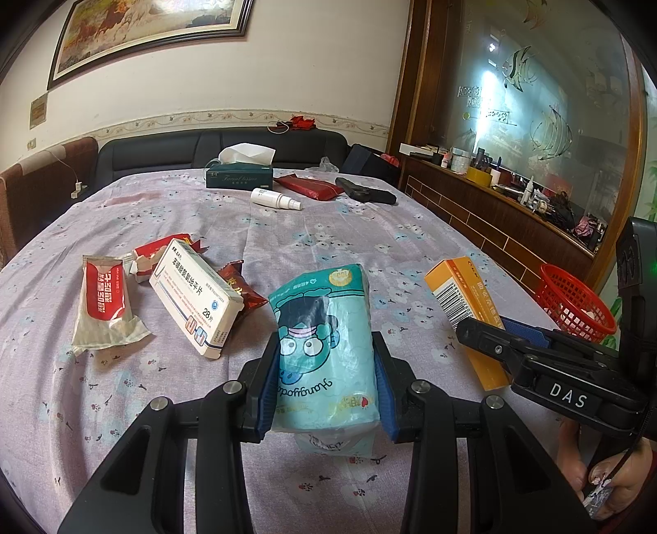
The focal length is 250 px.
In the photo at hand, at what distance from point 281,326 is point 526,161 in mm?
1099

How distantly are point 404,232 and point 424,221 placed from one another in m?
0.113

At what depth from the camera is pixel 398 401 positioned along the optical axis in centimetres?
7.3

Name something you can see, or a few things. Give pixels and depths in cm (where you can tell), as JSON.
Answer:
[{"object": "red-and-white sachet", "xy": [105, 304]}, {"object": "teal tissue pack", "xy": [325, 349], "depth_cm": 9.9}, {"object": "green tissue box", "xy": [240, 175], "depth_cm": 47.1}, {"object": "red mesh basket", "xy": [575, 304]}, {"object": "red pouch", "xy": [308, 187], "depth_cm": 53.0}, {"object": "black case", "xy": [366, 191], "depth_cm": 55.4}]

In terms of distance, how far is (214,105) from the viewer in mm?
1330

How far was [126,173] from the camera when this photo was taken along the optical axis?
45.61 inches

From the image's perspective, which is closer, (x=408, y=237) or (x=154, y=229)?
(x=154, y=229)

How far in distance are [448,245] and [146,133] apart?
198.9 centimetres

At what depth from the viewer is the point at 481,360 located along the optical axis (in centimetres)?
14.8

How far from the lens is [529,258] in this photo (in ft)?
2.012

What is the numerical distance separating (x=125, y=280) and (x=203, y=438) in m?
0.196

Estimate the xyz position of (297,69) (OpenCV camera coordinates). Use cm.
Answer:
(-20.6, -141.7, 131.6)

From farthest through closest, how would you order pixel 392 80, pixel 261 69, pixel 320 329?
1. pixel 392 80
2. pixel 261 69
3. pixel 320 329

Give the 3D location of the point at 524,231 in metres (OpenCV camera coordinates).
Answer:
(0.632, -0.135, 0.620)

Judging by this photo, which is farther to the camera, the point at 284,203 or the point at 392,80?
the point at 392,80

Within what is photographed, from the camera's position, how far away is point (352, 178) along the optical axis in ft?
2.453

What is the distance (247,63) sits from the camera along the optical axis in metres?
1.210

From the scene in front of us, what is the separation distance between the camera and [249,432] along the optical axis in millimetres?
63
